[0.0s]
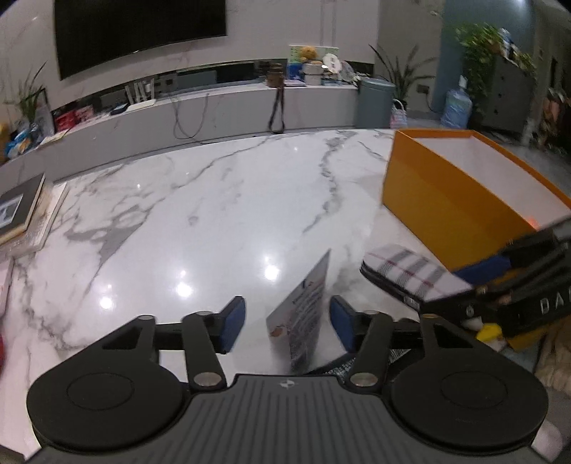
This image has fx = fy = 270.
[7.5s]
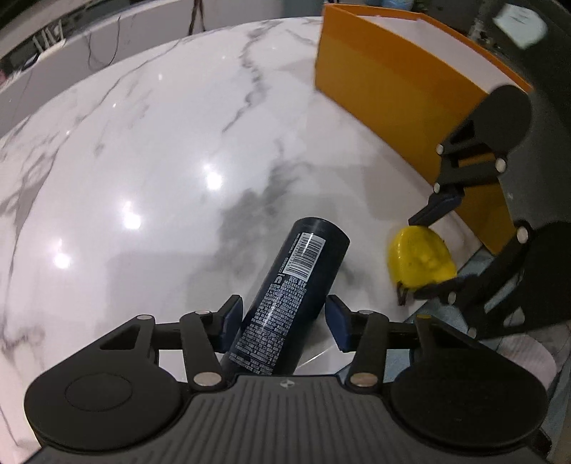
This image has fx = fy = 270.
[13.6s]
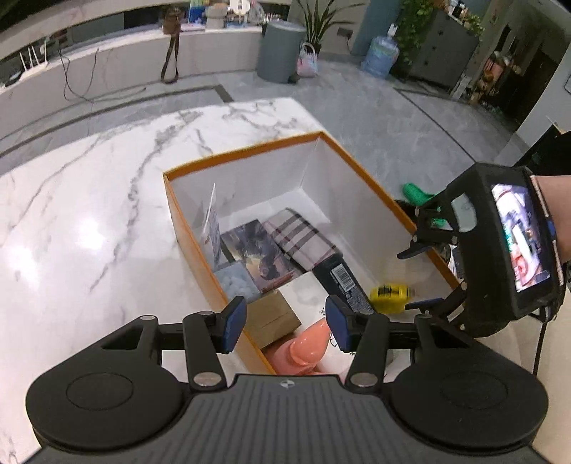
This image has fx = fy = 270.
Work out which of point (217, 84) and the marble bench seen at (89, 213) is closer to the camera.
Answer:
the marble bench seen at (89, 213)
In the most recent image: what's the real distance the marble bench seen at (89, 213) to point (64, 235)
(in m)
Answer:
0.05 metres
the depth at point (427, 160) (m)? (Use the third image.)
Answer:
1.36 metres
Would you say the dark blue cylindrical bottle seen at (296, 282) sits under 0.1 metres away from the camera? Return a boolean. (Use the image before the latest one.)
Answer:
false
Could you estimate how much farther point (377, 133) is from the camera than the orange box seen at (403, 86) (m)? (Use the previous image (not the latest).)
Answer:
0.06 metres
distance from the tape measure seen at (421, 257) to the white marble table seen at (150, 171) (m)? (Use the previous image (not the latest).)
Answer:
0.24 metres
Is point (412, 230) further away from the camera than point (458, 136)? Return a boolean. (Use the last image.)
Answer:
false
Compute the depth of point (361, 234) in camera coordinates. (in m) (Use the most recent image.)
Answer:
0.35 metres
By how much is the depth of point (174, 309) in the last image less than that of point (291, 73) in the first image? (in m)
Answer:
1.37 metres
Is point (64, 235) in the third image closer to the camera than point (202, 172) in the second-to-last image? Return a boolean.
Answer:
false
